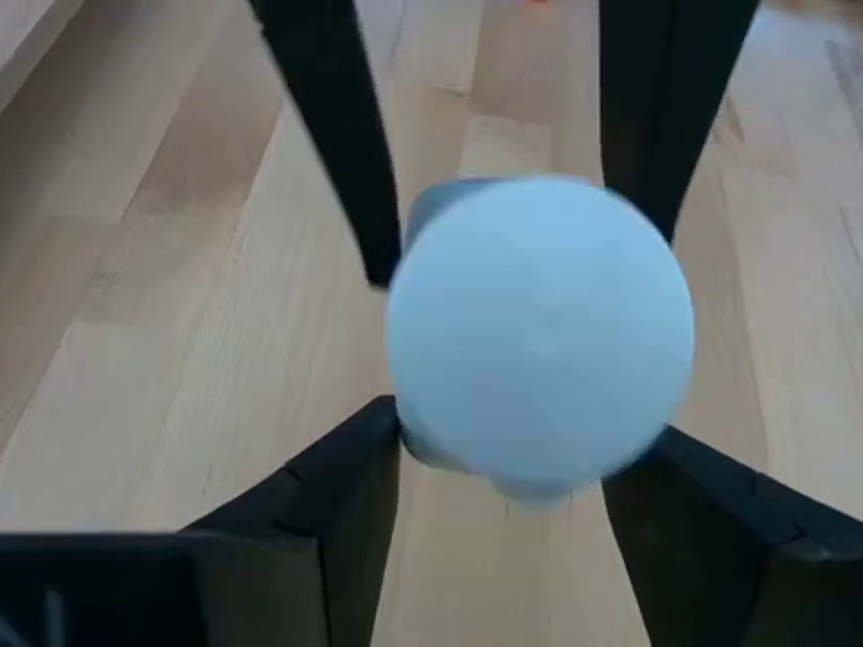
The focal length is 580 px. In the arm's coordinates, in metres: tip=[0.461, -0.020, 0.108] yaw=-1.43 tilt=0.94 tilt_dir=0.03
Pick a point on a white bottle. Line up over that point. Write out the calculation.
White bottle: pixel (540, 313)
Going straight down, the gripper lands at: (505, 430)
Error right in the image ≈ -0.006 m (measured parallel to the ground, though from here the point appears right of the landing spot)
Error up in the image ≈ -0.004 m
Image right, in the arm's axes = (cos(yaw), sin(yaw)) = (cos(-1.43), sin(-1.43)) = (0.140, -0.990)
Image up, in the arm's axes = (-sin(yaw), cos(yaw)) = (0.990, 0.140)
Move = error right × image right + error up × image up = -0.006 × (0.140, -0.990) + (-0.004) × (0.990, 0.140) = (-0.005, 0.005) m
Goal = tip + move = (0.461, -0.020) + (-0.005, 0.005) = (0.456, -0.015) m
Distance to move = √((-0.005)² + 0.005²) = 0.007 m
Already lined up (within 0.02 m)? 0.007 < 0.02, so yes
